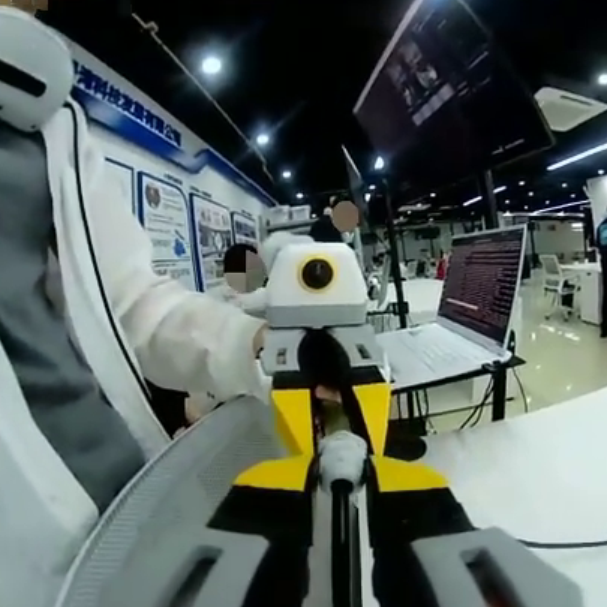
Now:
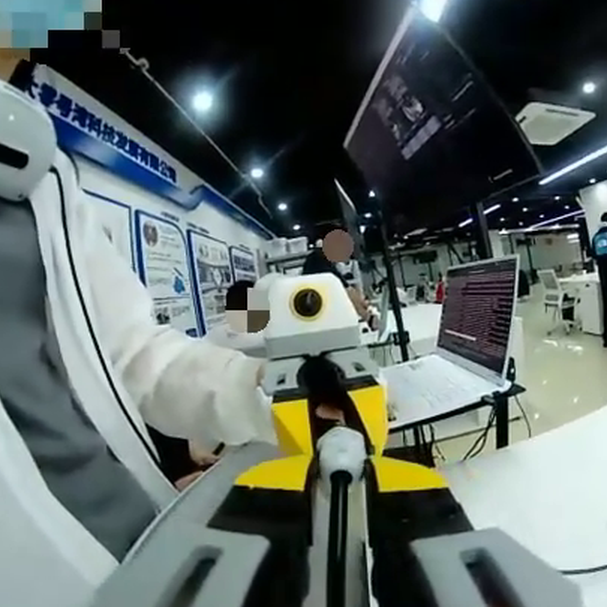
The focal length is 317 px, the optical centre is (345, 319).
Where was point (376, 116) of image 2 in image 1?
[389, 81]
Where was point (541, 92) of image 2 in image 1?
[556, 78]
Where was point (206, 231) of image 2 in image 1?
[208, 195]
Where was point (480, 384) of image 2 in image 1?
[480, 352]
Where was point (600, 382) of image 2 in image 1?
[595, 372]
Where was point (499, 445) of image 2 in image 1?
[496, 418]
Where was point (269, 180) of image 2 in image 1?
[274, 147]
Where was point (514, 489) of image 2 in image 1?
[510, 462]
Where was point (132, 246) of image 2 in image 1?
[134, 207]
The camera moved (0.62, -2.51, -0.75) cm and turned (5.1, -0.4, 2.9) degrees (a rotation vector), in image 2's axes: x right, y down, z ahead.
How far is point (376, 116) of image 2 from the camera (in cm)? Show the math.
Match in image 1: (389, 81)
Lens distortion: too large to triangulate
Estimated depth ~ 64.3 cm
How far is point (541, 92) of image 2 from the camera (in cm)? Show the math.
Match in image 1: (556, 78)
Lens distortion: too large to triangulate
Estimated depth ~ 190.6 cm
